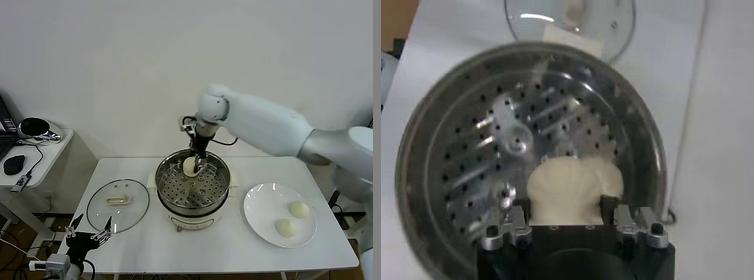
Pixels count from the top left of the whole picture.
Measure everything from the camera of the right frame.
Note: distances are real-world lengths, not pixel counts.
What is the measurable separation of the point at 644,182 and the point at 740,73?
0.458 m

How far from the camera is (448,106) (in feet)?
1.023

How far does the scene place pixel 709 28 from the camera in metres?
0.592

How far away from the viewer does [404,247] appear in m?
0.422

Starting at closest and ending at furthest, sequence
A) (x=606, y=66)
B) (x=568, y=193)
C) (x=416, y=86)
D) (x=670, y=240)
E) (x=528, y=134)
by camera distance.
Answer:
(x=568, y=193)
(x=606, y=66)
(x=528, y=134)
(x=416, y=86)
(x=670, y=240)

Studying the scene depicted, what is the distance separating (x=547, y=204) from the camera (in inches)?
8.30

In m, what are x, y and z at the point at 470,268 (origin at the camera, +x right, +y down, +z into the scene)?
(-0.120, 0.159, 0.298)

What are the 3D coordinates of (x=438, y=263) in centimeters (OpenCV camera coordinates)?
(-13.4, 12.9, 25.0)

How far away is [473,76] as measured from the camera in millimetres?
290

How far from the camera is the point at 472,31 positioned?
489 mm

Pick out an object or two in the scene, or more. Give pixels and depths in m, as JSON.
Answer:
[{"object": "perforated tray", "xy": [500, 145], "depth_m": 0.332}, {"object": "steamed baozi", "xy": [573, 190], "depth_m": 0.217}]

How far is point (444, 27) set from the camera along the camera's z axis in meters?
0.480

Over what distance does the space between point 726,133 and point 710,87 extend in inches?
4.25

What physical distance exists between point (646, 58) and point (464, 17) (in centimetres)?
39.1

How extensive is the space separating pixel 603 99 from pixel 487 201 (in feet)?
0.683

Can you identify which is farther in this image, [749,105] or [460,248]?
[749,105]

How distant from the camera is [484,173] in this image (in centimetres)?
32.4

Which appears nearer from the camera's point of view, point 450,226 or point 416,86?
point 450,226
